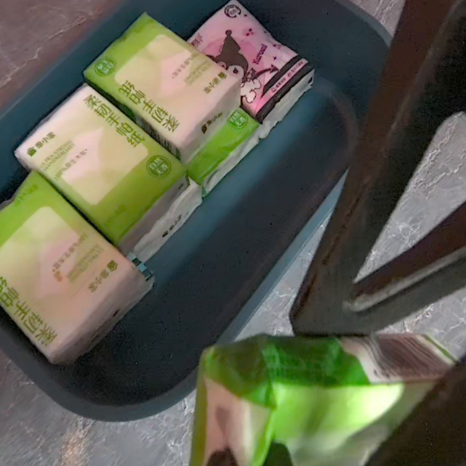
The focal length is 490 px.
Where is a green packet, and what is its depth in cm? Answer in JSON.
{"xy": [226, 149], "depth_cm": 28.8}
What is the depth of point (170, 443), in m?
0.258
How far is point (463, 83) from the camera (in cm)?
9.1
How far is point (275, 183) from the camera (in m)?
0.310
